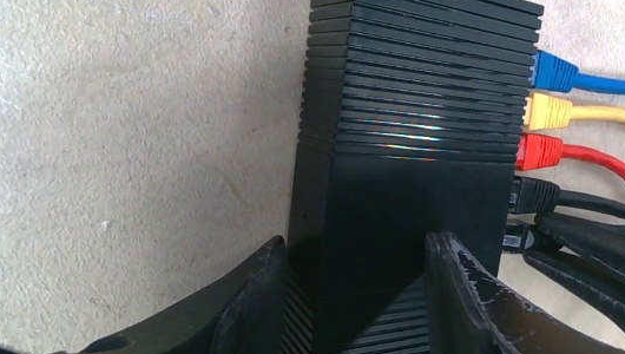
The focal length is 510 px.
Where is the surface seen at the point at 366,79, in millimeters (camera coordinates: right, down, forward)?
(14, -25, 128)

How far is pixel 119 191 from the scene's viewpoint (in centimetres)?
13.9

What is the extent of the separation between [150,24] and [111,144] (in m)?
0.032

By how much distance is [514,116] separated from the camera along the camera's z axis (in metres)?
0.148

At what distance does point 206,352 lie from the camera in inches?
3.00

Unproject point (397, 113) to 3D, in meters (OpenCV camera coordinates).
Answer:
(0.023, -0.017, 0.133)

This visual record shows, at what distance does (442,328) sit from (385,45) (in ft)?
0.230

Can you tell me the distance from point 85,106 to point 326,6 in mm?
65

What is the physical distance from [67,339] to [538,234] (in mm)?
149

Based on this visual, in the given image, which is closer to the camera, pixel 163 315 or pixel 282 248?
pixel 163 315

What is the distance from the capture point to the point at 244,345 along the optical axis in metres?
0.088

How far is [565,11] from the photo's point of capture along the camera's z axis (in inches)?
7.21

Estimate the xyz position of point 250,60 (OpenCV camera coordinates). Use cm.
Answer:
(-1.7, -3.2, 14.4)

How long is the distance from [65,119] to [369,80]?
0.074 m

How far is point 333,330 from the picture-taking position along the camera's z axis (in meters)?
0.137

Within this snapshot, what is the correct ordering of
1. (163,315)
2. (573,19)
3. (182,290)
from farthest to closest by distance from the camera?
(573,19), (182,290), (163,315)

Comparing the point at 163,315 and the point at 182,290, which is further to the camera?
the point at 182,290

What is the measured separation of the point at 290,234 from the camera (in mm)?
152

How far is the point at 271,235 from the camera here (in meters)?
0.157

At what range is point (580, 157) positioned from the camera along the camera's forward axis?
7.70 inches

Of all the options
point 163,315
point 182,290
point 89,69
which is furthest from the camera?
point 182,290

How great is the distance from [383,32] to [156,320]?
0.274 ft
